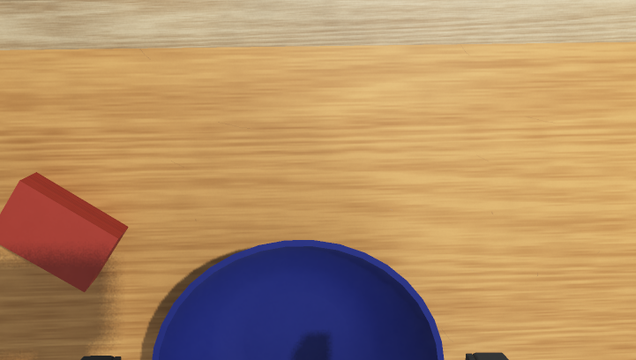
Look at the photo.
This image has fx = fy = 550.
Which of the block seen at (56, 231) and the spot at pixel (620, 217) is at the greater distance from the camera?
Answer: the spot at pixel (620, 217)
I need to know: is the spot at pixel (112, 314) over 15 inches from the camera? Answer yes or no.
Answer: no
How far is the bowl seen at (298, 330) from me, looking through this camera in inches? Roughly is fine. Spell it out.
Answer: twelve inches
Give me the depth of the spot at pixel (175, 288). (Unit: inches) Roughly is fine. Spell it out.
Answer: eleven inches
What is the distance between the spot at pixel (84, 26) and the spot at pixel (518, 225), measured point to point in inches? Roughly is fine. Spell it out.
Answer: nine inches
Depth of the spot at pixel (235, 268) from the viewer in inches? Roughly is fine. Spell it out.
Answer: eleven inches
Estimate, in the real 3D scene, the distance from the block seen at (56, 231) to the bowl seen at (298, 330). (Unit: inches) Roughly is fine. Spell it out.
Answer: five inches
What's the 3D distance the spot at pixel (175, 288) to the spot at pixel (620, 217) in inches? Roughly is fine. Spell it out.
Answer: nine inches
